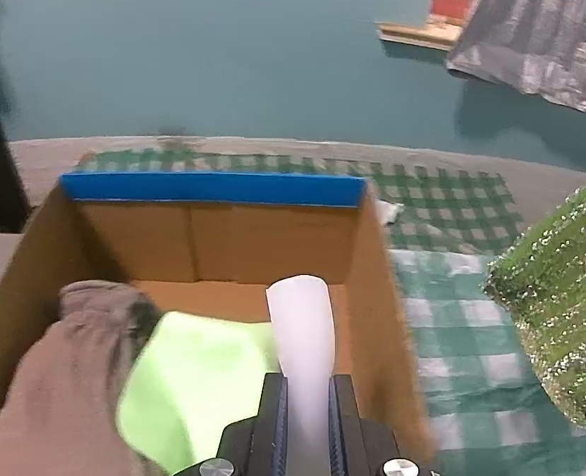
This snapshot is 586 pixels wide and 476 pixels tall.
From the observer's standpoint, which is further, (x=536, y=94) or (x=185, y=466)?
(x=536, y=94)

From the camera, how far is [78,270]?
1.029ft

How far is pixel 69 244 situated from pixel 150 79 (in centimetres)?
78.4

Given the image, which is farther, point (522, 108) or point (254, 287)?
point (522, 108)

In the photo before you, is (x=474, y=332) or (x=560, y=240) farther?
(x=474, y=332)

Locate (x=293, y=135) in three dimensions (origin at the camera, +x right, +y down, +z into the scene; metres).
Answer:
(-0.001, -0.258, 1.065)

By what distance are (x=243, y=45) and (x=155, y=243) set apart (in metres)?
0.720

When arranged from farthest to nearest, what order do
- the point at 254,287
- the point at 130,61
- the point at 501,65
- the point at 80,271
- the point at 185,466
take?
1. the point at 130,61
2. the point at 501,65
3. the point at 254,287
4. the point at 80,271
5. the point at 185,466

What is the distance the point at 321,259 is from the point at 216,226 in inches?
3.40

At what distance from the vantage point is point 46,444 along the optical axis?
0.570 ft

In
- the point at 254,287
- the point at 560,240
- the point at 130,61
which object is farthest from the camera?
the point at 130,61

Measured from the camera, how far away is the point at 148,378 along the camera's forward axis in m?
0.226

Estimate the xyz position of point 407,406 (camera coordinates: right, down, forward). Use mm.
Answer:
(54, 80, 190)

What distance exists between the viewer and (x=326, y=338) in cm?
13.0

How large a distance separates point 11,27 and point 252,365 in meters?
1.090

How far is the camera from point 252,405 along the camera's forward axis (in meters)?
0.218

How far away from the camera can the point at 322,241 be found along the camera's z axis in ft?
1.076

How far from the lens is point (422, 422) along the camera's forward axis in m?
0.170

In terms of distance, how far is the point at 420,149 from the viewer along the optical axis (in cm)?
107.0

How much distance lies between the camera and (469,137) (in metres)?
1.031

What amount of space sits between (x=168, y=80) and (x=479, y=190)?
2.689 ft

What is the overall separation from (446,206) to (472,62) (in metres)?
0.358

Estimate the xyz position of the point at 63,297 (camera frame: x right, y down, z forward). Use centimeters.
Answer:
(-15.4, 3.7, 25.8)
